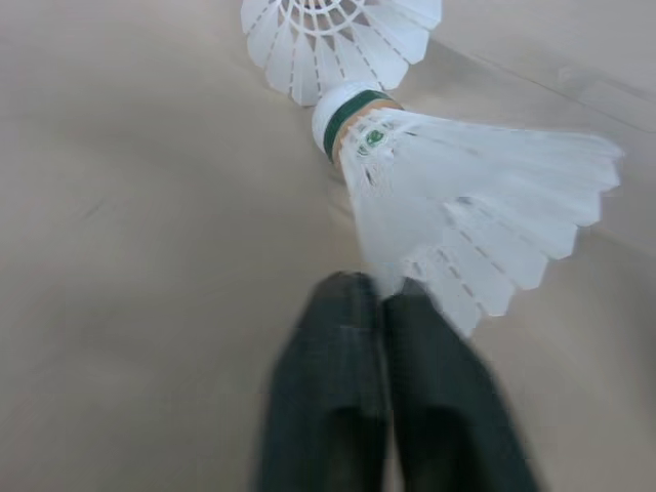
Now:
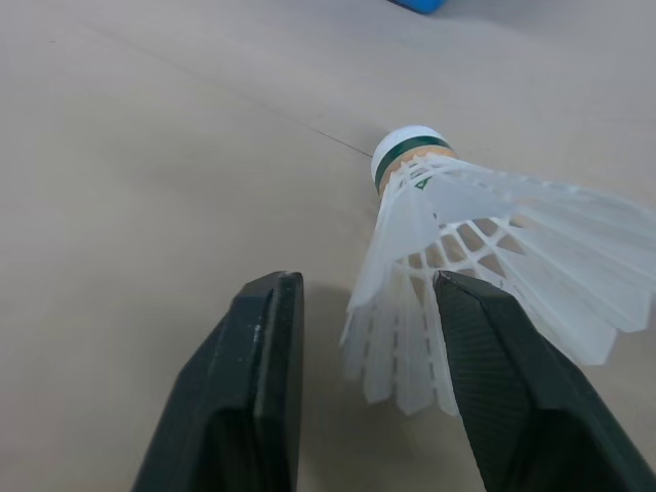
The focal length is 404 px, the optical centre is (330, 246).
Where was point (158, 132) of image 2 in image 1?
out of view
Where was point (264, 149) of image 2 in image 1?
out of view
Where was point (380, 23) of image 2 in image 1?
out of view
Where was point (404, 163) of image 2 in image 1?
moved
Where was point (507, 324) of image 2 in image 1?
on the gripper
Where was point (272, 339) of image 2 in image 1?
on the gripper
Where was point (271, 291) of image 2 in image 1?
on the gripper
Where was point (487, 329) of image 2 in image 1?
on the gripper
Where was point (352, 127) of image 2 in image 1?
out of view
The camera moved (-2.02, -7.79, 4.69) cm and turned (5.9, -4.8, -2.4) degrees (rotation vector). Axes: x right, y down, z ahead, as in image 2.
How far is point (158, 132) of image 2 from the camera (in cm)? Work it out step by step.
Match in image 1: out of view, so can't triangulate
Depth by eye ≈ 13.3 cm
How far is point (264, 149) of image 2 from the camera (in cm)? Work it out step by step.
Match in image 1: out of view, so can't triangulate
Depth by eye ≈ 13.5 cm
